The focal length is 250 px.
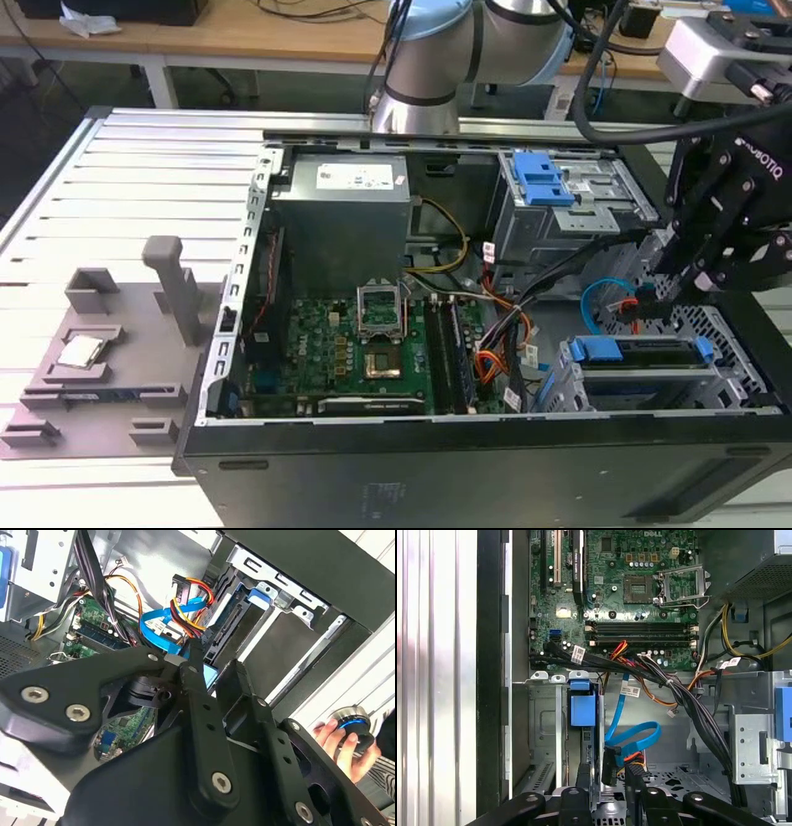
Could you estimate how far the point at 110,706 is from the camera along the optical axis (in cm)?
9.4

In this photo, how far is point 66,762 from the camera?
0.208 feet

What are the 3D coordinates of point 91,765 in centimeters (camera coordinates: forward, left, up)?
(6.6, 2.8, -2.4)

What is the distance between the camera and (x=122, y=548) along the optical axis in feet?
1.018

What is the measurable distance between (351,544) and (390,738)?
776 mm

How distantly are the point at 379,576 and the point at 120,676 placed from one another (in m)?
0.179

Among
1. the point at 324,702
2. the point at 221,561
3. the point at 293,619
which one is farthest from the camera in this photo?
the point at 324,702

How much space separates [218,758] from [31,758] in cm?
4.9

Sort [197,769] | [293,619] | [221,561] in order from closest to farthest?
[197,769] < [221,561] < [293,619]

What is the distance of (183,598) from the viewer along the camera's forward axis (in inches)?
7.99

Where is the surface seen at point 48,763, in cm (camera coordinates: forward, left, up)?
(6.1, 3.7, -2.2)

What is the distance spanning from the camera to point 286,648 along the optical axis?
265mm

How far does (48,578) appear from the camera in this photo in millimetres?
179

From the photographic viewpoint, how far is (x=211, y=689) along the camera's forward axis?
0.758 feet

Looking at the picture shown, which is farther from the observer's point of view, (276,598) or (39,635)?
(39,635)

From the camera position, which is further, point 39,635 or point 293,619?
point 39,635

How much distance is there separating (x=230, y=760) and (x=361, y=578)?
162 mm

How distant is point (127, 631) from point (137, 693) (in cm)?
20.5

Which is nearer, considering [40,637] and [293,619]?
[293,619]

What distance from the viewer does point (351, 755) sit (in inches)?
15.58

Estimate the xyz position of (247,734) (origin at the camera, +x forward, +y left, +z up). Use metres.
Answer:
(0.107, -0.023, -0.025)

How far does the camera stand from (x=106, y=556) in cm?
26.2

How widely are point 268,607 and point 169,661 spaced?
0.372 ft
